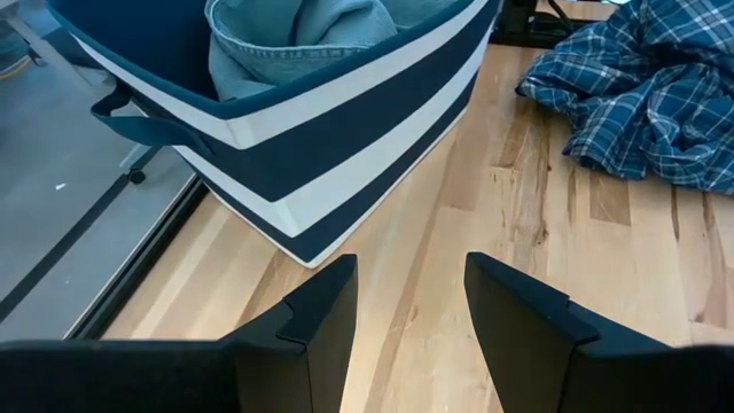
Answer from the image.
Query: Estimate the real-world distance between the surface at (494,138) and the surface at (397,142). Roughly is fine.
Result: It comes to 22 cm.
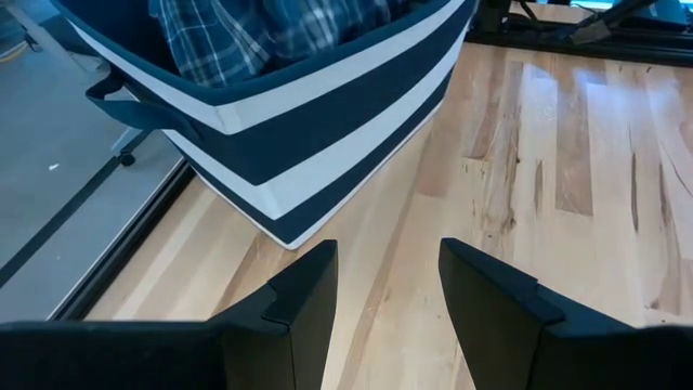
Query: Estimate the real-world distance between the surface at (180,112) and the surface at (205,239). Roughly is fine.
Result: It comes to 24 cm.
